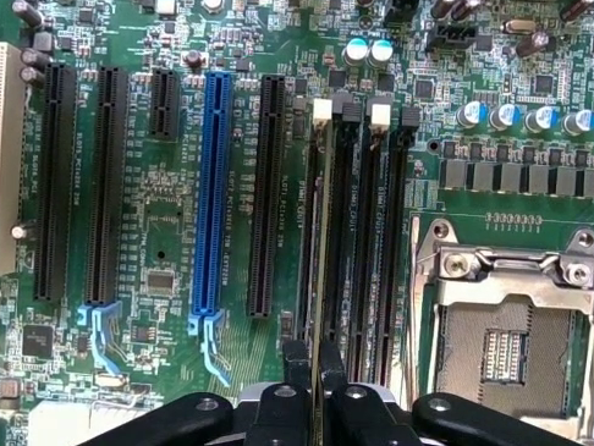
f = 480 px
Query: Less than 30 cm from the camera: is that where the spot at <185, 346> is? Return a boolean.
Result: True
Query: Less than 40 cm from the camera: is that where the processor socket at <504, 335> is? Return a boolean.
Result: True
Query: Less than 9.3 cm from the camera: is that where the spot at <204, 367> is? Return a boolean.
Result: False
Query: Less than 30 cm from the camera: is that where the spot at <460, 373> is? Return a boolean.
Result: True
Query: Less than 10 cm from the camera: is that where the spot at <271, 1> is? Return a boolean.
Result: False
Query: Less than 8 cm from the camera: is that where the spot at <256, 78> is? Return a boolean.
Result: False
